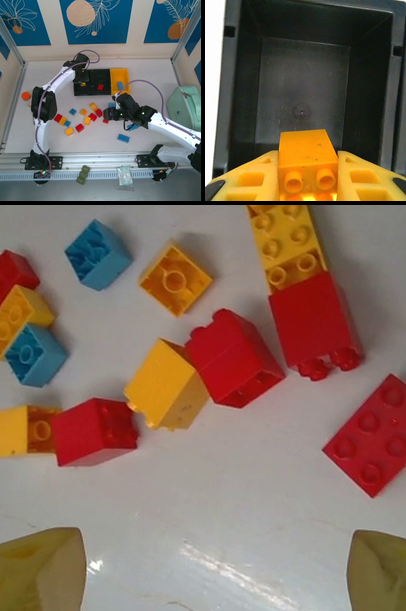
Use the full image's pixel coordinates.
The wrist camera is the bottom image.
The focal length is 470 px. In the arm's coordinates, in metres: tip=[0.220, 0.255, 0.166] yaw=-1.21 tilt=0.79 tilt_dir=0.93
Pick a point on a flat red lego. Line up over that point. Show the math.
Flat red lego: at (386, 433)
Going straight down, the gripper lands at: (366, 504)
Gap right in the picture ≈ 0.013 m
Gap up in the picture ≈ 0.032 m
Picture right, in the arm's axes = (cos(yaw), sin(yaw)) = (cos(-1.21), sin(-1.21)) = (0.353, -0.936)
Picture up, in the arm's axes = (-sin(yaw), cos(yaw)) = (0.936, 0.353)
Move = gap right · picture right + gap up · picture up = 0.013 · (0.353, -0.936) + 0.032 · (0.936, 0.353) = (0.035, -0.001) m
Goal = tip + move = (0.220, 0.255) + (0.035, -0.001) = (0.255, 0.254) m
Distance to move = √(0.035² + (-0.001)²) = 0.035 m
Lined up before the move (within 0.02 m)? 0.035 ≥ 0.02, so no
